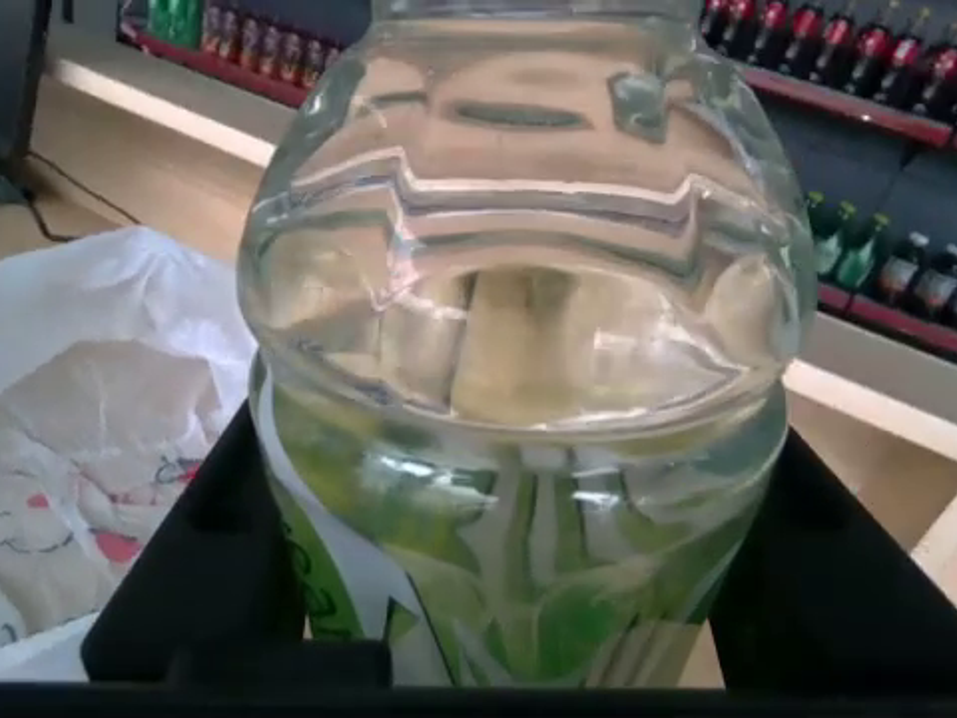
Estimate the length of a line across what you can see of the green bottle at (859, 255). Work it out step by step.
Physical size: about 18.7 cm
Edges: (845, 288), (879, 214)
Size in the image = sqrt((879 - 845)^2 + (288 - 214)^2) = 81 px
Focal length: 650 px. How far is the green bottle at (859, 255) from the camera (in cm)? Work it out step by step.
Depth = focal length * physical size / size in the image = 650 * 18.7 / 81 = 150.1 cm
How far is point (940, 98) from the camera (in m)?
1.398
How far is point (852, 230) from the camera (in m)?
1.516
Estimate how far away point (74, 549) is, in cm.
33.1
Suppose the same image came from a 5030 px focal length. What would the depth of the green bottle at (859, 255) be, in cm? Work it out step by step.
Depth = focal length * physical size / size in the image = 5030 * 18.7 / 81 = 1161.2 cm
